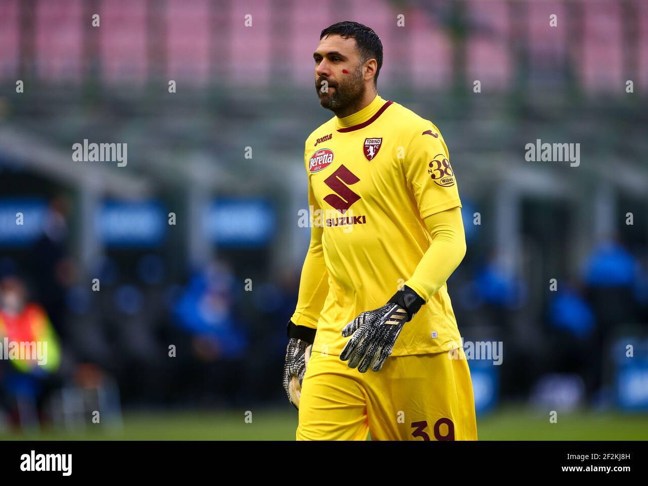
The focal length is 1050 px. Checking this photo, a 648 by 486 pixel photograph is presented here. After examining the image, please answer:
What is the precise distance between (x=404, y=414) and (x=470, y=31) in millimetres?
13378

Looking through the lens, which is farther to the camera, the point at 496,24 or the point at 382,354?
the point at 496,24

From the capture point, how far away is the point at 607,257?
1289cm

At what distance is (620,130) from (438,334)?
12.2 metres

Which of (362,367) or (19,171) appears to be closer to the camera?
(362,367)

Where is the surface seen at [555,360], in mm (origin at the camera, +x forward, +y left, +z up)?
(12668, -2796, -1417)

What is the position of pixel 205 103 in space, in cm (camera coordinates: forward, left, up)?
(1600, 181, 212)

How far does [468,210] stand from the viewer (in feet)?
52.0

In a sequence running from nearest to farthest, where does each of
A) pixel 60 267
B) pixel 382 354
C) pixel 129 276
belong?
pixel 382 354 < pixel 60 267 < pixel 129 276

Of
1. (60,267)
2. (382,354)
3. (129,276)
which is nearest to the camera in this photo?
(382,354)

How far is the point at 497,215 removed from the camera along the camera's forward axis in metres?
16.1

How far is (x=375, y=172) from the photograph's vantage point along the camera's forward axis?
14.7 feet

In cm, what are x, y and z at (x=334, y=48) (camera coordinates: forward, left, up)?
(452, -4, 84)

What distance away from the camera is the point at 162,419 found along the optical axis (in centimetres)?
1171

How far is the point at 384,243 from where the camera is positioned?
4.48 metres

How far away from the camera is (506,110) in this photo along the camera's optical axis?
16.0 m

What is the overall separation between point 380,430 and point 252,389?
8076mm

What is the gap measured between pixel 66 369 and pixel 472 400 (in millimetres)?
7651

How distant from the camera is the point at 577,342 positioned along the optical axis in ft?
41.5

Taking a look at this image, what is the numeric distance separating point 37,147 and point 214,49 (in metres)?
3.93

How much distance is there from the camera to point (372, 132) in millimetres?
4547

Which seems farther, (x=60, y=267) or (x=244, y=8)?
(x=244, y=8)

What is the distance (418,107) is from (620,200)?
3.56 m
